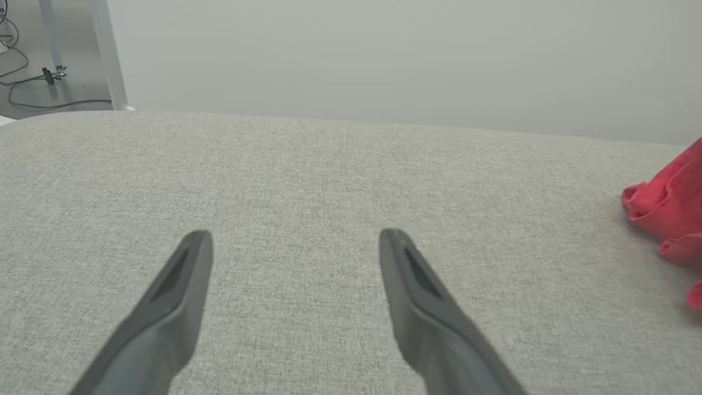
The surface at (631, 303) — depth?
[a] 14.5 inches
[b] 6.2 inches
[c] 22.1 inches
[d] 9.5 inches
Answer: d
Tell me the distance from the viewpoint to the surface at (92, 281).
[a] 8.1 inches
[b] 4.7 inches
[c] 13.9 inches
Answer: a
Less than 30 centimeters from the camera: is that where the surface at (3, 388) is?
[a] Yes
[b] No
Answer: a
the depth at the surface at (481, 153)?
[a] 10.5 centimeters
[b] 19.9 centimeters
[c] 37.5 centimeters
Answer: c
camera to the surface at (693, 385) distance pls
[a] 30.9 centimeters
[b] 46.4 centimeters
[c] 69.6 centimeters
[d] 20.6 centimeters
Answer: d
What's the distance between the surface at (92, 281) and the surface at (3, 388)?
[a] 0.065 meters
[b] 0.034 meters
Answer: a
